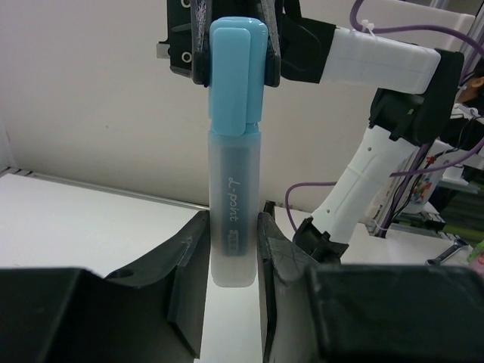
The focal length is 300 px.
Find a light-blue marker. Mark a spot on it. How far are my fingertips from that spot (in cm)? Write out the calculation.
Where the fingertips would meet: at (232, 217), depth ≈ 14.9 cm
Light-blue marker: at (237, 38), depth ≈ 10.6 cm
Forward = object depth - fingertip depth = 10.6 - 14.9 = -4.3 cm
Right of the fingertips ≈ 0.4 cm
Down from the fingertips ≈ -6.9 cm
Total distance = √(forward² + right² + down²) = √((-4.3)² + 0.4² + (-6.9)²) = 8.1 cm
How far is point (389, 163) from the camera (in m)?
0.439
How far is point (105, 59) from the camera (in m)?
0.674
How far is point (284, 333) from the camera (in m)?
0.059
